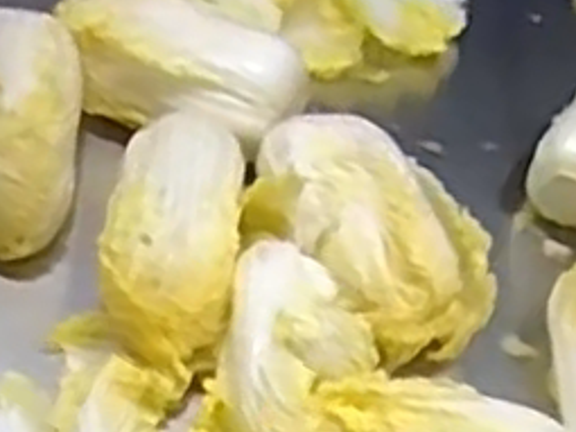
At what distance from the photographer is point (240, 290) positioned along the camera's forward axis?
0.605 m

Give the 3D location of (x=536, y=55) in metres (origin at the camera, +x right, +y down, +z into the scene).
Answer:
(0.153, -0.099, 0.842)

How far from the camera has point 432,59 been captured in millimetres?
808

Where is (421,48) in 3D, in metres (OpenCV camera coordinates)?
(0.079, -0.099, 0.804)

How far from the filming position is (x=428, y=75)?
81.2cm

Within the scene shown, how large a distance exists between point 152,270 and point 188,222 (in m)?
0.028

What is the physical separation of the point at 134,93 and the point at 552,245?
0.233 meters

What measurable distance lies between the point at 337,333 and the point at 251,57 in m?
0.176

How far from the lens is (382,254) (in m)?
0.624

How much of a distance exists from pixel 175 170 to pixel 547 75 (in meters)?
0.297

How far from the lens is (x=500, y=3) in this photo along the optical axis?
34.24 inches

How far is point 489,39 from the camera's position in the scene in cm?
84.8

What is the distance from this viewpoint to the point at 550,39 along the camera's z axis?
85.0cm

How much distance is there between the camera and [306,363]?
58.8 centimetres

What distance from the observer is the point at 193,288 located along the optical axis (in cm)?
59.7

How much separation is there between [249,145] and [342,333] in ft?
0.424

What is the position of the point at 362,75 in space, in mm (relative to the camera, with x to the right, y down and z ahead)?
(44, -84, 804)

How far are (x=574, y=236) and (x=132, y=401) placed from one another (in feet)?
0.849
